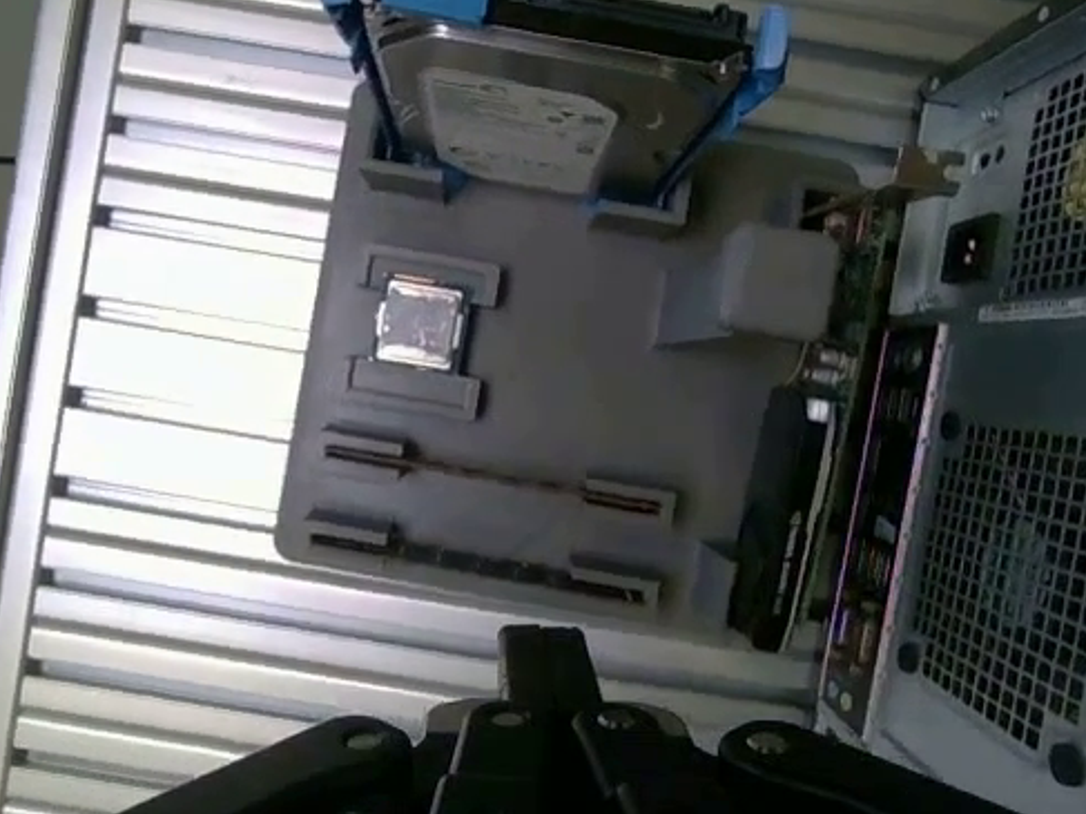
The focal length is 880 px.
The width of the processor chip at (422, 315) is 0.034 m.
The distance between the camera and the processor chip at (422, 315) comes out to 0.354 m.
